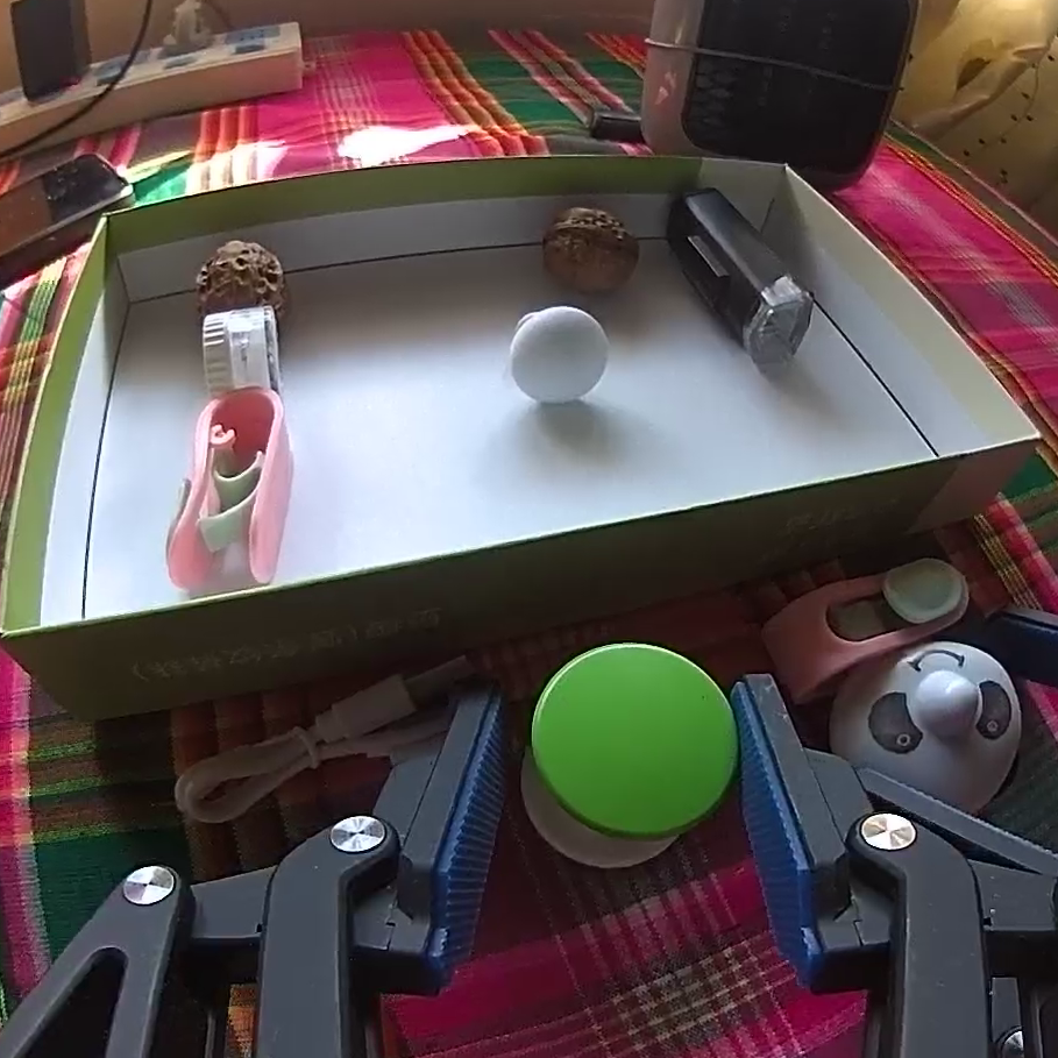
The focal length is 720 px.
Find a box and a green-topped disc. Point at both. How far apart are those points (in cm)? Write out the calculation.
Box: pixel (433, 602), depth ~ 12.1 cm
Green-topped disc: pixel (633, 753), depth ~ 10.6 cm
Offset in the image plane ~ 4.1 cm
Depth offset = 12.1 - 10.6 = 1.5 cm
Distance = sqrt(offset in the image plane**2 + depth offset**2) = sqrt(4.1**2 + 1.5**2) = 4.4 cm
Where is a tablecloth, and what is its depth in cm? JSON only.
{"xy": [619, 1027], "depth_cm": 10.3}
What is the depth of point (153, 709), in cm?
11.7
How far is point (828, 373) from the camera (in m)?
0.222
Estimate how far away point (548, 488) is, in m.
0.173
